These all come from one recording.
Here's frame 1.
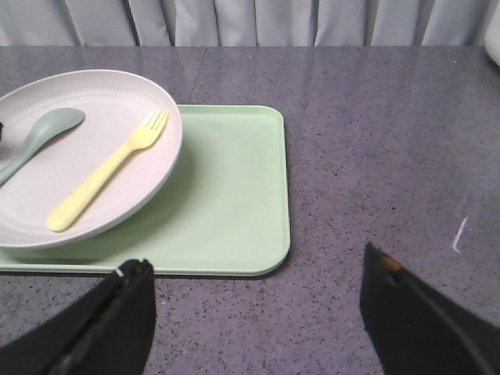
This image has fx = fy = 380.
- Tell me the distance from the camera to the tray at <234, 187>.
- The depth is 0.404 meters.
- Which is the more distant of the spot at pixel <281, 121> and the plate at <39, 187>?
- I'd go with the spot at pixel <281, 121>.
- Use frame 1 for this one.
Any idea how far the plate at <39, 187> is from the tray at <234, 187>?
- That's roughly 0.202 meters.
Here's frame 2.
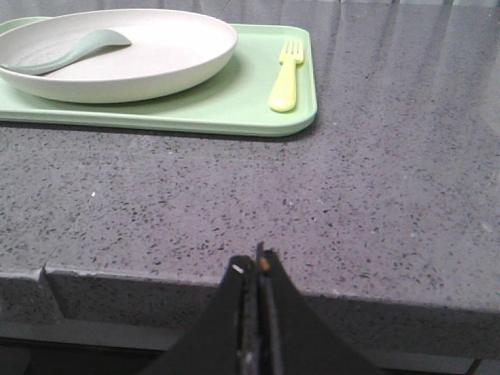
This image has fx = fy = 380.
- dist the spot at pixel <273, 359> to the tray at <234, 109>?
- Roughly 0.268 meters.
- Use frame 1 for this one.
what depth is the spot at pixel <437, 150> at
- Around 0.452 meters.
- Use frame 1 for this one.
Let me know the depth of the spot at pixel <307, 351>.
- Roughly 0.274 meters.
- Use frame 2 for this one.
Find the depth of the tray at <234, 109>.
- It's about 0.318 meters away.
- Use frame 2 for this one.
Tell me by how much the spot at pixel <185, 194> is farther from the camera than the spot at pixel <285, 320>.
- 0.150 meters, approximately.
